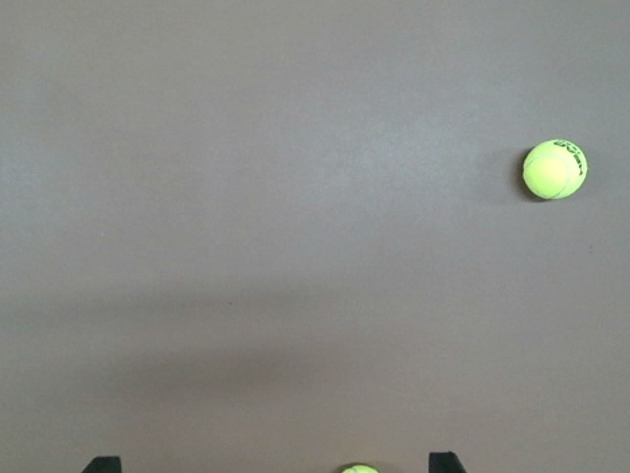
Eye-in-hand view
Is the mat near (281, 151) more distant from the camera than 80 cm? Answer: no
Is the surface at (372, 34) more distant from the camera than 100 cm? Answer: no
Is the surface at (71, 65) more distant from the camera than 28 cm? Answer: yes
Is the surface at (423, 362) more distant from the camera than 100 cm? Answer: no
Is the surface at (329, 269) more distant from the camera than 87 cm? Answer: no
